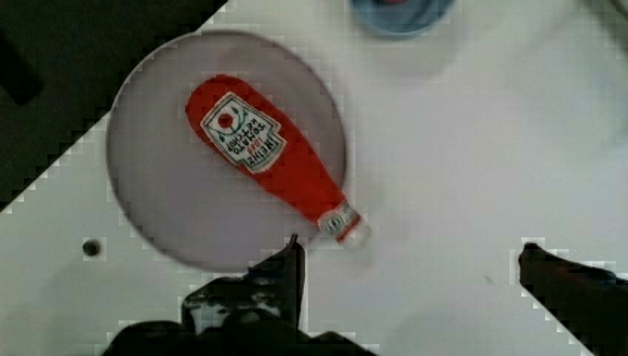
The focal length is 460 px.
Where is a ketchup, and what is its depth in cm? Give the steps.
Position in the image: (274, 163)
Opposite edges: (262, 186), (303, 136)
Span in pixels = √((303 - 262)² + (186 - 136)²) = 65 px
True span ≈ 5.9 cm
Distance = focal length × true span / span in pixels = 460 × 5.9 / 65 = 41.8 cm
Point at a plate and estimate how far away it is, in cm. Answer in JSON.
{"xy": [185, 200], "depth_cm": 44.4}
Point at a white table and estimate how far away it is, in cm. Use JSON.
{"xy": [474, 149], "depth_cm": 46.6}
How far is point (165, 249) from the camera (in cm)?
44.3
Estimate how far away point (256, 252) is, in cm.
44.7
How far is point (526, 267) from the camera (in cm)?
15.7
